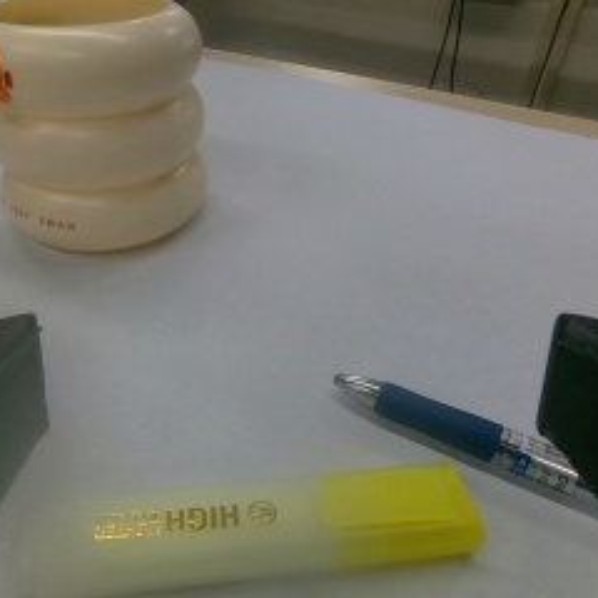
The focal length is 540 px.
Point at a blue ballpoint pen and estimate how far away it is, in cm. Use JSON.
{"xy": [519, 454], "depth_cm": 16.1}
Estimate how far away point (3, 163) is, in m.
0.230
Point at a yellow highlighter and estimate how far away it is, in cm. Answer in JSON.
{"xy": [350, 519], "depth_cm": 13.9}
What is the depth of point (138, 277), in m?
0.242
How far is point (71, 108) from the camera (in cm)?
20.7
